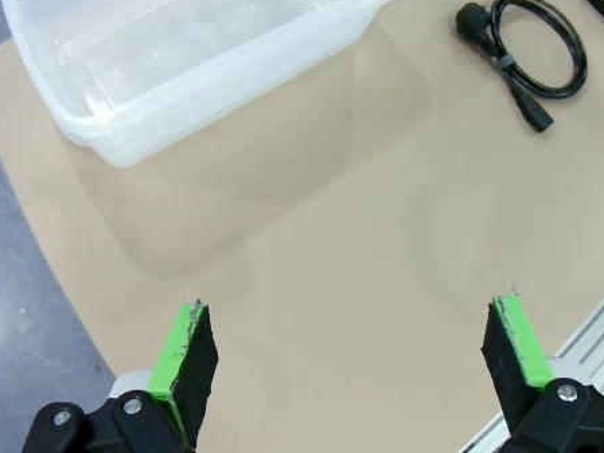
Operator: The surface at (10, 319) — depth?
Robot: Roughly 115.6 centimeters.
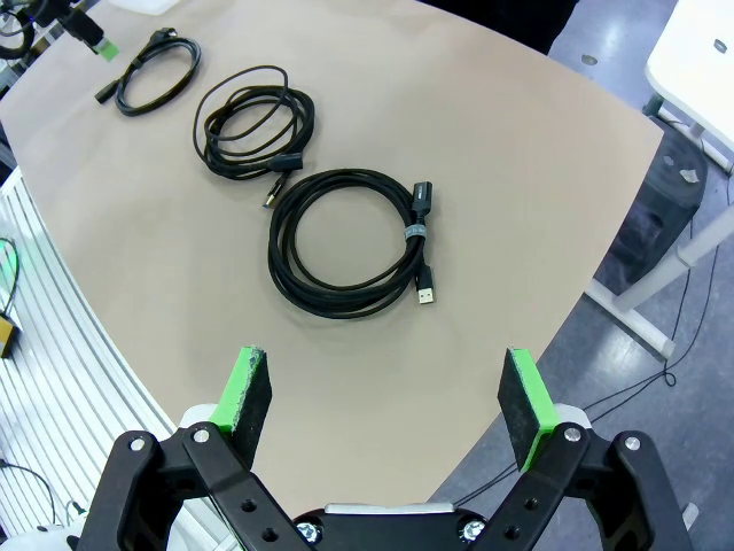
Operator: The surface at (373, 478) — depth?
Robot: Roughly 31.7 centimeters.
